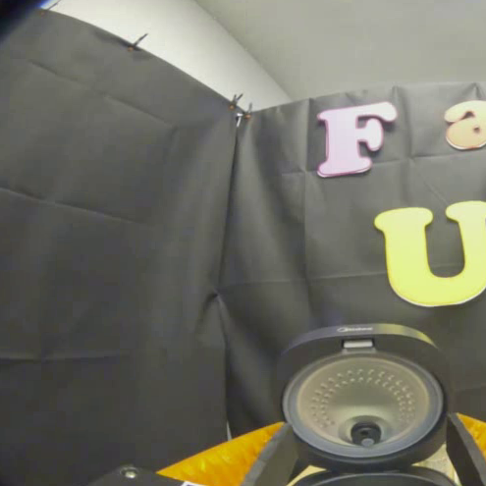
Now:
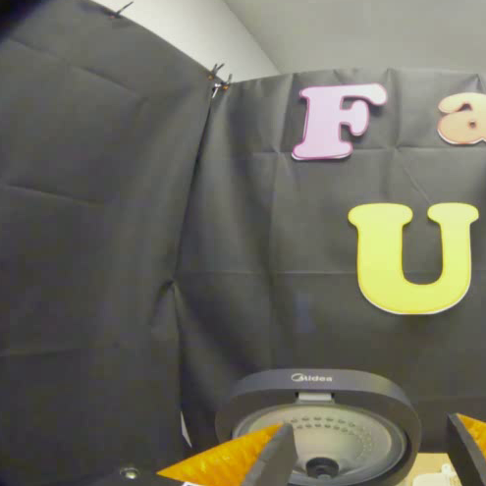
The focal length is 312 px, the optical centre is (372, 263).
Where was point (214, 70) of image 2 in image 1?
[234, 100]
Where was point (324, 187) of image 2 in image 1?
[350, 198]
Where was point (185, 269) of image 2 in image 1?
[227, 282]
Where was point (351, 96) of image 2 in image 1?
[365, 115]
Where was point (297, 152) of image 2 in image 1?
[322, 170]
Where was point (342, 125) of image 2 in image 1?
[359, 142]
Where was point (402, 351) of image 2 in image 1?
[436, 341]
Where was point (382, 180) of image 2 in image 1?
[401, 187]
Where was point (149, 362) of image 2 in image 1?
[195, 368]
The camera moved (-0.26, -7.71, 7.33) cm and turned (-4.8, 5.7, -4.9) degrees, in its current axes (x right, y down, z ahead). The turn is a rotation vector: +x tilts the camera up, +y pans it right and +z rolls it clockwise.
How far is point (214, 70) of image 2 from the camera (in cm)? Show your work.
Match in image 1: (234, 100)
Lens distortion: too large to triangulate
Depth: about 99.4 cm
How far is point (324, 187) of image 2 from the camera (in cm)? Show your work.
Match in image 1: (350, 198)
Lens distortion: too large to triangulate
Depth: about 89.2 cm
